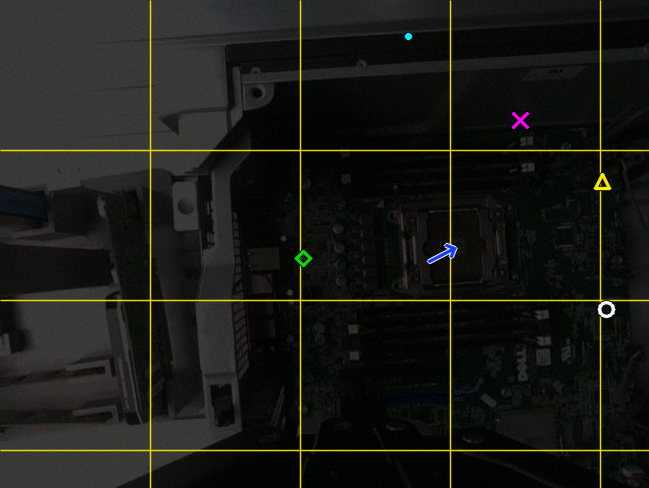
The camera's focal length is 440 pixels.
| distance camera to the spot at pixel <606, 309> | 35.0 centimetres |
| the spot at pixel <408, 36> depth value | 20.9 centimetres |
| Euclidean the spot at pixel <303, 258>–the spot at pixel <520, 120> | 19.8 centimetres |
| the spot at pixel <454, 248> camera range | 34.9 centimetres |
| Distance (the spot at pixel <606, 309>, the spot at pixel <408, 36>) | 28.0 centimetres |
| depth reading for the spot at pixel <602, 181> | 35.4 centimetres |
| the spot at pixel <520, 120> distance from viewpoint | 33.6 centimetres |
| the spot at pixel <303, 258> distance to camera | 34.2 centimetres |
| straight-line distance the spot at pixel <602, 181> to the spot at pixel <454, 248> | 13.5 centimetres |
